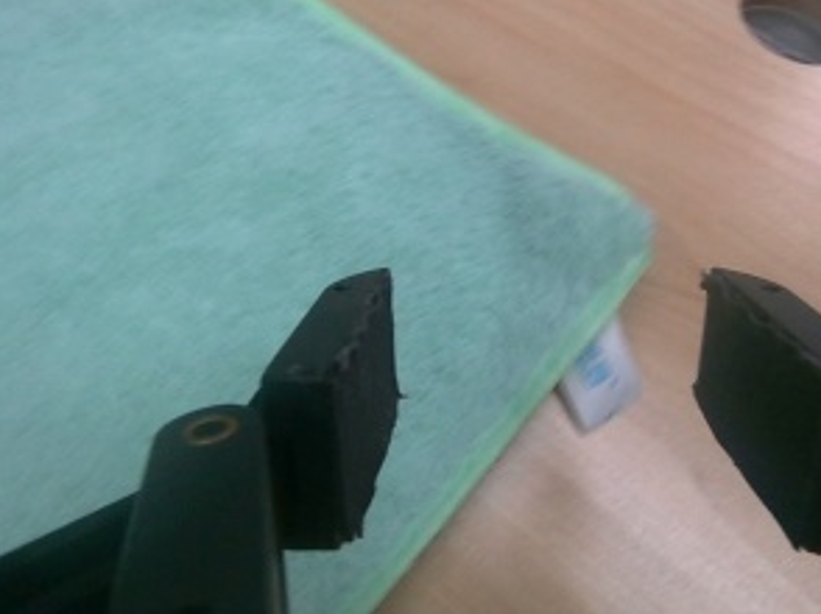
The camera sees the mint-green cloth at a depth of 18.9 cm.
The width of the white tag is 2.4 cm.
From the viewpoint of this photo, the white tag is 16.9 cm away.
